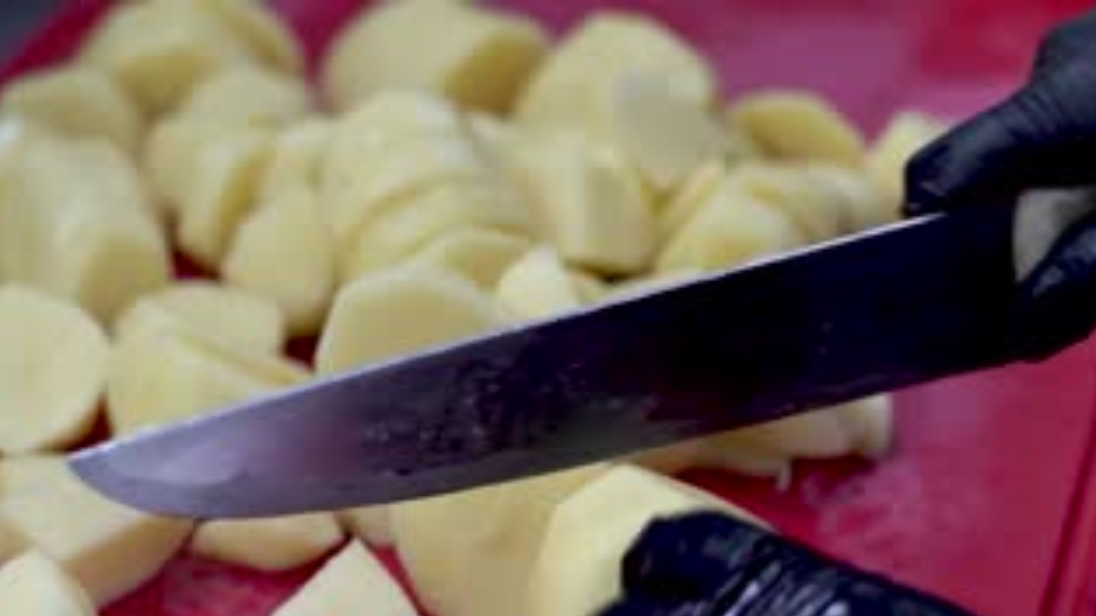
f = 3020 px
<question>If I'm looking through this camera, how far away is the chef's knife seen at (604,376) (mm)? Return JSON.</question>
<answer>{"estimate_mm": 705}</answer>
